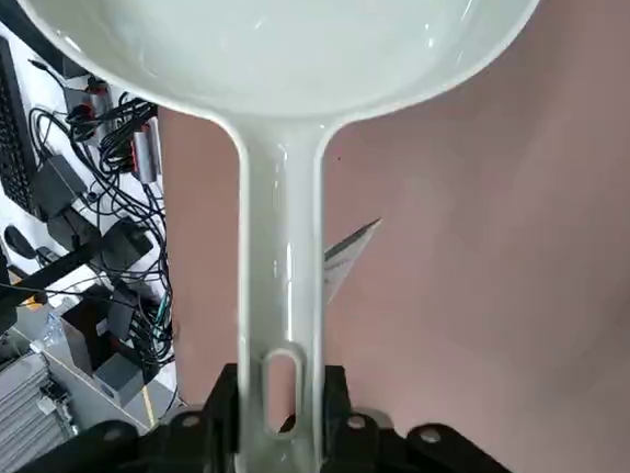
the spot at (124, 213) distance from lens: 828 millimetres.
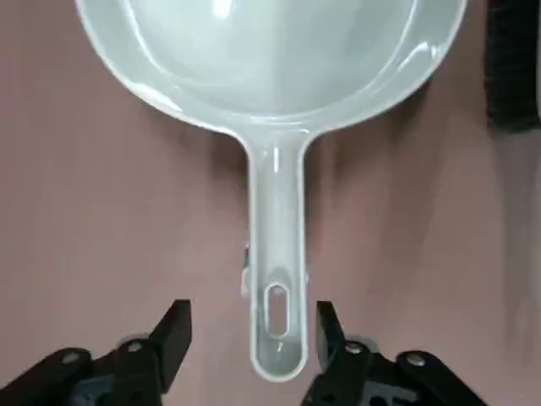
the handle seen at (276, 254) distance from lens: 167 millimetres.
